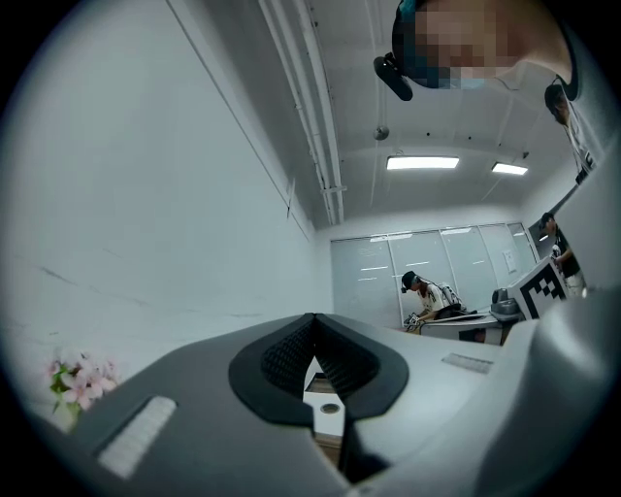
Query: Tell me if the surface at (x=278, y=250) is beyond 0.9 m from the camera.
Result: Yes
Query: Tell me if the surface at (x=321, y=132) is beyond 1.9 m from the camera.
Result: No
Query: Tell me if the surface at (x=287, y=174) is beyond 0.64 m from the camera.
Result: Yes
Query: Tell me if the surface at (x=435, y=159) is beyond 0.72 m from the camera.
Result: Yes
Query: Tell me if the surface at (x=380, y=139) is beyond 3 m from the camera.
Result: No
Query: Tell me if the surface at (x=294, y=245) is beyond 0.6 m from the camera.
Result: Yes
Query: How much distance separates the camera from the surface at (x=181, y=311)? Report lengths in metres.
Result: 0.39
